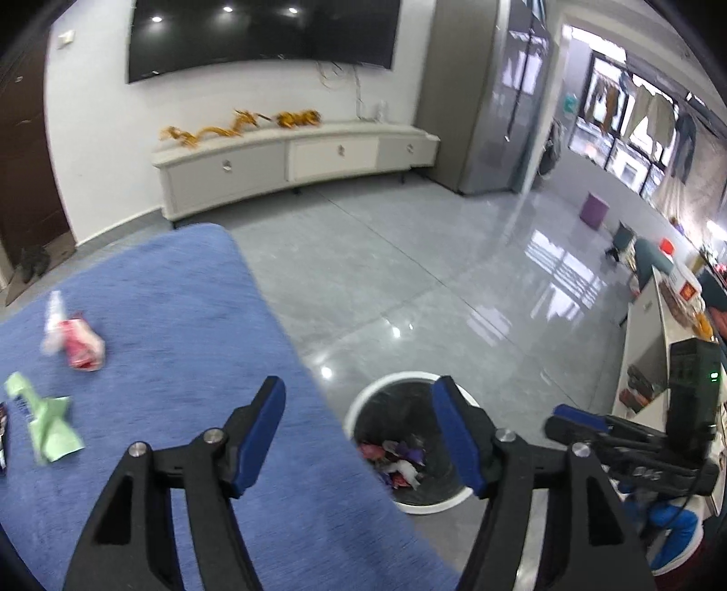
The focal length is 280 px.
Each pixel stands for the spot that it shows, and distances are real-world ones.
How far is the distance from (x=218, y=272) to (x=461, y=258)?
1.181m

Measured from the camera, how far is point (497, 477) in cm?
6.0

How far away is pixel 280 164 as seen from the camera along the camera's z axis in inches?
48.18

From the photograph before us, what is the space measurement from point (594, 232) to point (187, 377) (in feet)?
11.542

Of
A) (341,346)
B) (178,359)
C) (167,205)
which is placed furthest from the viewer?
(167,205)

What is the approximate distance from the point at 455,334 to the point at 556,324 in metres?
0.572

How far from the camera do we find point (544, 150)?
2.252 meters

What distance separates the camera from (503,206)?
6.334 ft

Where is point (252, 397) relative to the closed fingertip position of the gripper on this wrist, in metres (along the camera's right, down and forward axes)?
(-0.086, 0.039, 0.077)

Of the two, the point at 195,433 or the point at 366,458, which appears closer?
the point at 195,433

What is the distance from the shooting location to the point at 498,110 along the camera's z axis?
1.452 m

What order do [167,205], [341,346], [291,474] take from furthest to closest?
[167,205], [341,346], [291,474]

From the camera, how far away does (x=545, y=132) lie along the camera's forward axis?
73.16 inches

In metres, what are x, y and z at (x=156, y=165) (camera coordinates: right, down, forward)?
(-0.849, -0.592, 0.828)

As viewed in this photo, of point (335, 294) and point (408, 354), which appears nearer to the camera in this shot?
point (408, 354)

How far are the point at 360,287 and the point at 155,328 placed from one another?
2.706 feet

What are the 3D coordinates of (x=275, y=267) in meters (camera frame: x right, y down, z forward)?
(-0.326, -0.151, 1.049)

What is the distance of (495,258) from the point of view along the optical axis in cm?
132.3

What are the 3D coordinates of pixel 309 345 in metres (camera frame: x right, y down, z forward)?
(-0.149, 0.117, 0.819)

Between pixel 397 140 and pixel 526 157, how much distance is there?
1.500 m

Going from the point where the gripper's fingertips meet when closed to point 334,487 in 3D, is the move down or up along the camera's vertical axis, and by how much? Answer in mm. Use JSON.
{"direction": "down", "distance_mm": 93}

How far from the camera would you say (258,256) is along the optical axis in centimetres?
108.8

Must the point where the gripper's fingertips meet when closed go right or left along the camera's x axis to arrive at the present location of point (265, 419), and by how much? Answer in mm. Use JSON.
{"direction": "left", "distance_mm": 32}

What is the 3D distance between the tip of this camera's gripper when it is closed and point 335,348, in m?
0.704

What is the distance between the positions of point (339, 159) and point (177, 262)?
136.0 cm

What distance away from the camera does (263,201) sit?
142.9 centimetres
